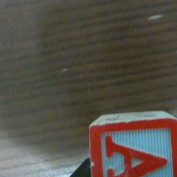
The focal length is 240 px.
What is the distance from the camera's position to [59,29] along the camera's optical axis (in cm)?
10.4

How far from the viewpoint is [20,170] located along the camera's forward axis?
0.12m

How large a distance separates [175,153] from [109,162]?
2.2cm

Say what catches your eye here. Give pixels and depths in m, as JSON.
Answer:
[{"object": "block", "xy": [135, 164], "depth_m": 0.076}]

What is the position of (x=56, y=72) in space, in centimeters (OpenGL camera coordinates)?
(-1.3, 0.7, -10.7)

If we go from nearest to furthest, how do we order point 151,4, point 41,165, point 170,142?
point 170,142
point 151,4
point 41,165

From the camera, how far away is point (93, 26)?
101 millimetres

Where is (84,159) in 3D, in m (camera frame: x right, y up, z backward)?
(-0.001, -0.033, -0.113)

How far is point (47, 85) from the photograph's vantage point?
109 millimetres

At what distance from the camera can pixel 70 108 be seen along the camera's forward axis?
0.359ft

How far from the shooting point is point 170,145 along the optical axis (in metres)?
0.07

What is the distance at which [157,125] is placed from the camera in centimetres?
7.6

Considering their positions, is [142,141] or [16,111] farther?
[16,111]

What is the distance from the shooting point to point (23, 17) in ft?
0.34

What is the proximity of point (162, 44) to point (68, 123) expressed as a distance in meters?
0.05

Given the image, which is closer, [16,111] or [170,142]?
[170,142]

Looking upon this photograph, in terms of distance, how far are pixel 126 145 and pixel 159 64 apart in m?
0.04
